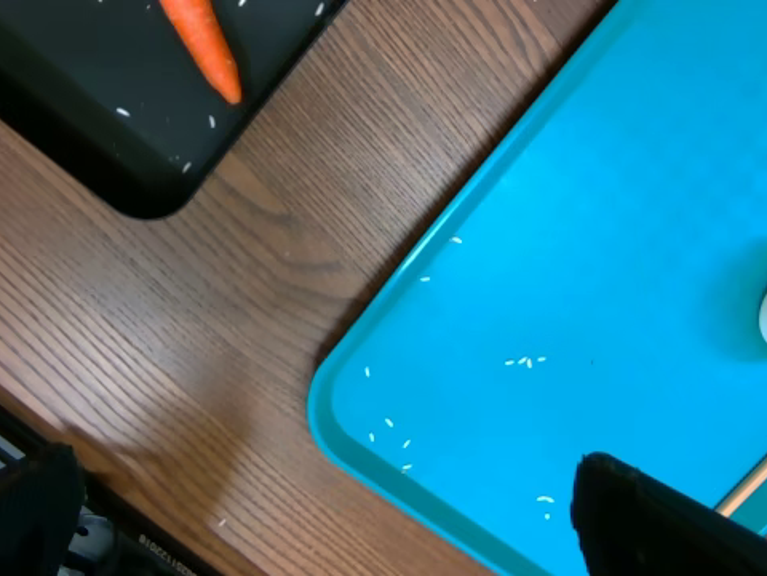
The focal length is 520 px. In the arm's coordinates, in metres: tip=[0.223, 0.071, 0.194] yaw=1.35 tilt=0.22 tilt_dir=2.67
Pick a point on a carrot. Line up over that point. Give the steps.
Carrot: at (200, 45)
Where the gripper would land: (308, 262)
Gap right in the image ≈ -0.051 m
Gap up in the image ≈ 0.107 m
Image right, in the arm's axes = (cos(yaw), sin(yaw)) = (cos(1.35), sin(1.35)) = (0.219, 0.976)
Image up, in the arm's axes = (-sin(yaw), cos(yaw)) = (-0.976, 0.219)
Move = gap right × image right + gap up × image up = -0.051 × (0.219, 0.976) + 0.107 × (-0.976, 0.219) = (-0.116, -0.026) m
Goal = tip + move = (0.223, 0.071) + (-0.116, -0.026) = (0.107, 0.045) m
Distance to move = √((-0.116)² + (-0.026)²) = 0.119 m
Lined up already (within 0.02 m)? 0.119 ≥ 0.02, so no
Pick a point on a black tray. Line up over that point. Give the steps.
Black tray: at (104, 96)
Where the gripper would land: (308, 262)
Gap right in the image ≈ -0.104 m
Gap up in the image ≈ 0.087 m
Image right, in the arm's axes = (cos(yaw), sin(yaw)) = (cos(1.35), sin(1.35)) = (0.219, 0.976)
Image up, in the arm's axes = (-sin(yaw), cos(yaw)) = (-0.976, 0.219)
Move = gap right × image right + gap up × image up = -0.104 × (0.219, 0.976) + 0.087 × (-0.976, 0.219) = (-0.108, -0.082) m
Goal = tip + move = (0.223, 0.071) + (-0.108, -0.082) = (0.115, -0.011) m
Distance to move = √((-0.108)² + (-0.082)²) = 0.136 m
Lined up already (within 0.02 m)? 0.136 ≥ 0.02, so no
